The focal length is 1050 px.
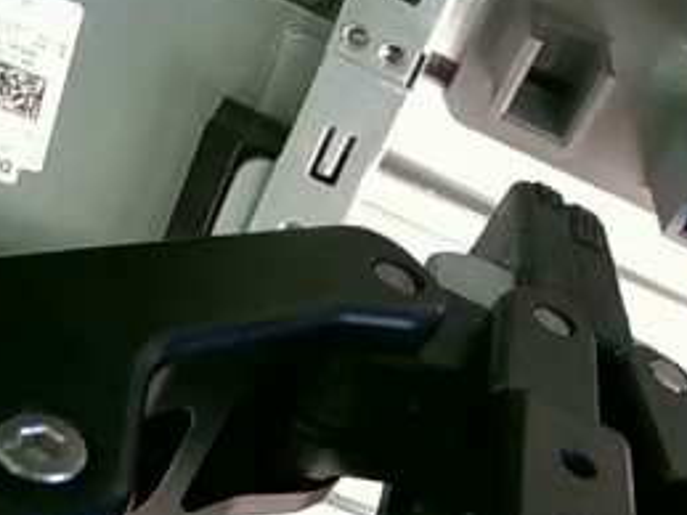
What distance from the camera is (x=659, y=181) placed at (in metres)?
0.35

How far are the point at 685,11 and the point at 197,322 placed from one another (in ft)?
0.93

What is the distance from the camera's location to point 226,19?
0.660ft

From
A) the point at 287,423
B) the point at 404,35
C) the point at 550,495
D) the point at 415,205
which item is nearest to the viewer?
the point at 550,495

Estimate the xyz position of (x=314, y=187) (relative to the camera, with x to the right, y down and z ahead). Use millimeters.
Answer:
(-5, -13, 199)

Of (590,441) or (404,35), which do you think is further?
(404,35)

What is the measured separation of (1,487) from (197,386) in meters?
0.03

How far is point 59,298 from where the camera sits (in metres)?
0.09

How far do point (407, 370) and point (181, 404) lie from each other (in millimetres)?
25

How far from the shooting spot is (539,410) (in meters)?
0.10

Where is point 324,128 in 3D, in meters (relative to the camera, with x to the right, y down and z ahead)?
(-0.003, -0.023, 0.193)

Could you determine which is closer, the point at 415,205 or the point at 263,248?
the point at 263,248

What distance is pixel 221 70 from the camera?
0.21 m

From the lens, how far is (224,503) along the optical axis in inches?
4.19

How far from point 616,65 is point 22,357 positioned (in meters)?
0.30

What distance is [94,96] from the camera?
0.696ft

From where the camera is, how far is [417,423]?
112 millimetres

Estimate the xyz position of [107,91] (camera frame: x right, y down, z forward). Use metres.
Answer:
(-0.045, -0.032, 0.212)

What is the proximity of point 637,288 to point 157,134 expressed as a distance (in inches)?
9.35

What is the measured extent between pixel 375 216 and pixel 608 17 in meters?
0.11

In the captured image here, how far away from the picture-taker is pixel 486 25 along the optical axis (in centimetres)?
35.0

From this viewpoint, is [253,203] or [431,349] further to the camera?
[253,203]

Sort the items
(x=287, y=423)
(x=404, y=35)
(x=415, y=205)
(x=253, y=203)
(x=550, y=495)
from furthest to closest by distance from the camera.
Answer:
1. (x=415, y=205)
2. (x=253, y=203)
3. (x=404, y=35)
4. (x=287, y=423)
5. (x=550, y=495)
